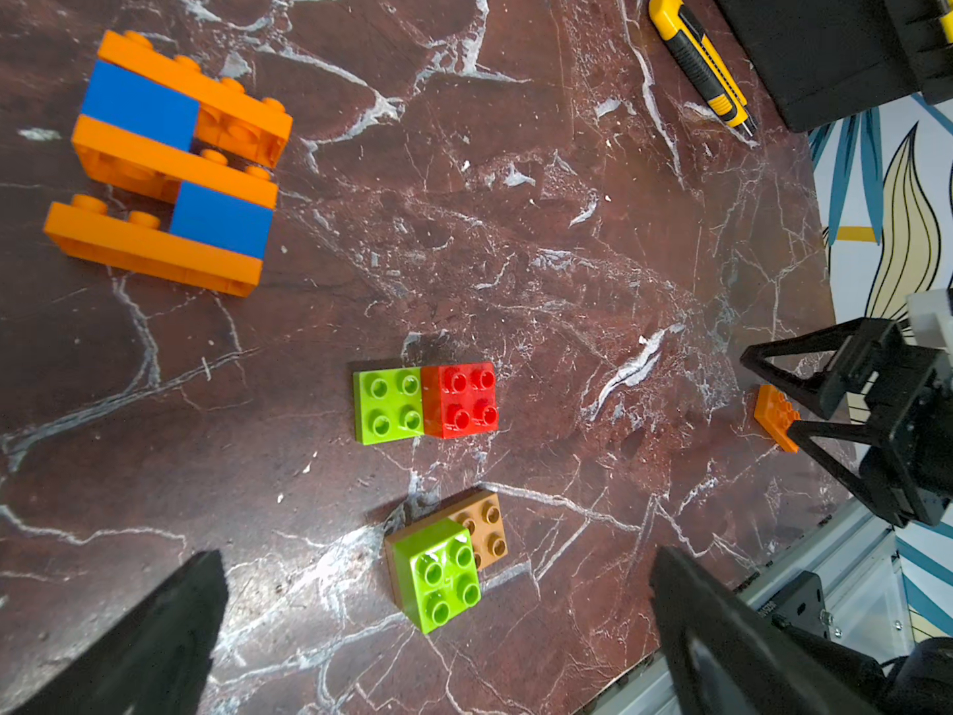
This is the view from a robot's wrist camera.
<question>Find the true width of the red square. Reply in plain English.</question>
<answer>About 36 mm.</answer>
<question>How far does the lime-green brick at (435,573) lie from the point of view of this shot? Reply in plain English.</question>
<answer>Around 194 mm.</answer>
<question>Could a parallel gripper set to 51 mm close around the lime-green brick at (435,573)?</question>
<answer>yes</answer>
